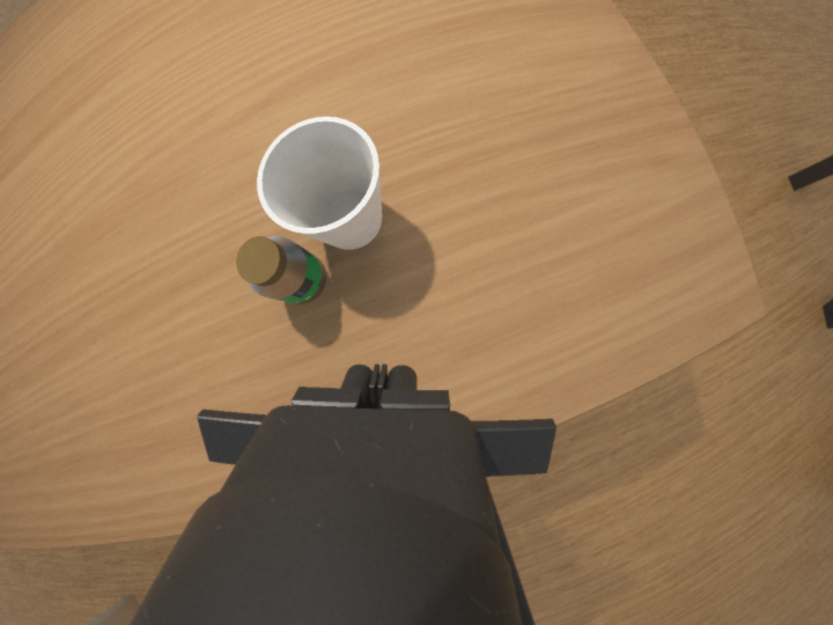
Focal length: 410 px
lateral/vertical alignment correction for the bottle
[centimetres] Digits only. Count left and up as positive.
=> [+6.9, +3.5]
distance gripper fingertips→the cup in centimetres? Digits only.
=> 18.6
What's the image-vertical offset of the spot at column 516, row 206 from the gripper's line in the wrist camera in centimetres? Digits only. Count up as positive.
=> +7.1
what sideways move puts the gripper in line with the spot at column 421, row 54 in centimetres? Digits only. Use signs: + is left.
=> -1.8
